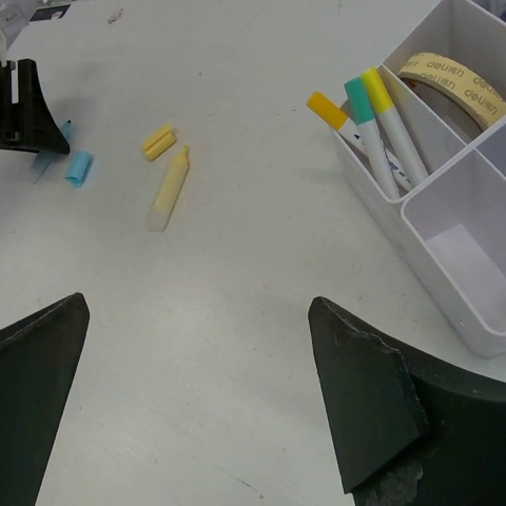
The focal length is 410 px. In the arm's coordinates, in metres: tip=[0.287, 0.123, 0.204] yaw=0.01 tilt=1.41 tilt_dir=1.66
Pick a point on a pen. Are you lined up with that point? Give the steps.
Pen: pixel (364, 115)
Spot straight below the gripper: (313, 398)
Gap right in the picture ≈ 0.073 m
Gap up in the picture ≈ 0.168 m
Picture right, in the arm's axes = (cos(yaw), sin(yaw)) = (cos(0.01), sin(0.01)) = (1.000, 0.010)
Picture up, in the arm's axes = (-sin(yaw), cos(yaw)) = (-0.010, 1.000)
Move = gap right * picture right + gap up * picture up = 0.073 * (1.000, 0.010) + 0.168 * (-0.010, 1.000) = (0.071, 0.169) m
Goal = tip + move = (0.287, 0.123) + (0.071, 0.169) = (0.358, 0.292) m
Length of the move = sqrt(0.071^2 + 0.169^2) = 0.183 m
Lined up (within 0.02 m)? 0.183 >= 0.02, so no
